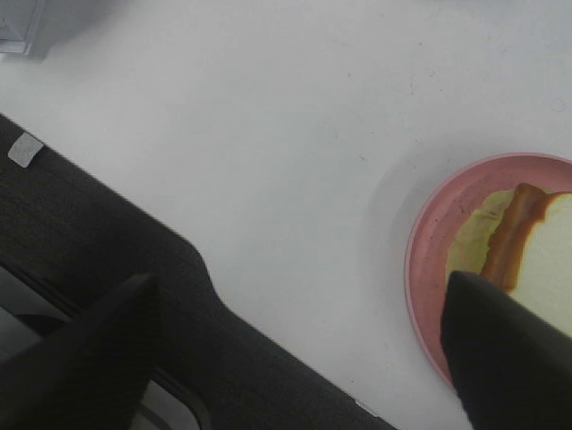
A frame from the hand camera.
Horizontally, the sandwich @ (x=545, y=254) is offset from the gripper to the right.
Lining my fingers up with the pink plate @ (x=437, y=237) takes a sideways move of 108 mm right.
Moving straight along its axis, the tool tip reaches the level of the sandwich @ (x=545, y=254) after 180 mm.
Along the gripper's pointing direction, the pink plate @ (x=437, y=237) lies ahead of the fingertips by 221 mm.
